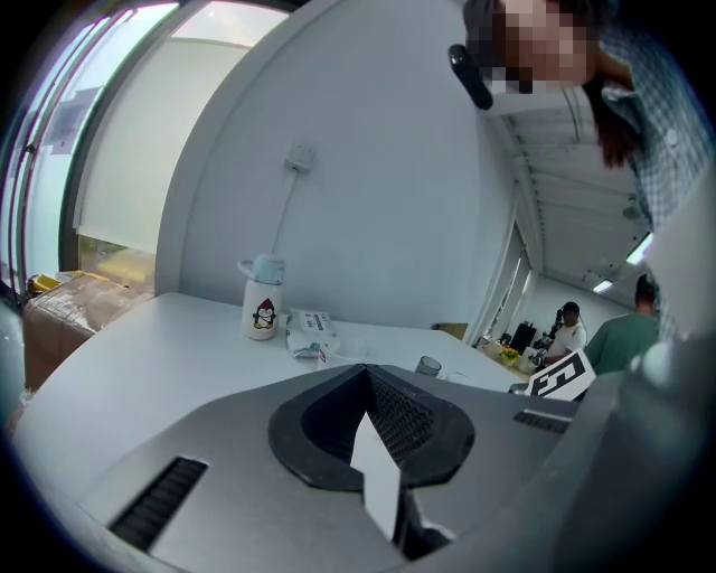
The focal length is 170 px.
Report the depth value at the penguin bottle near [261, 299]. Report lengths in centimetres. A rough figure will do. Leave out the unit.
31

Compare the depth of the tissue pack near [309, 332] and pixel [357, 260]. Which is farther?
pixel [357, 260]

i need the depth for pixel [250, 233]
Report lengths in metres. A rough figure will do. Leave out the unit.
0.47

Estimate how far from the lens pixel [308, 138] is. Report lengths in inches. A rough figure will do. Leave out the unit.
18

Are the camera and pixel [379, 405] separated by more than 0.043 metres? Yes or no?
Yes.

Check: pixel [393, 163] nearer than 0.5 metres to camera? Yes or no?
No.

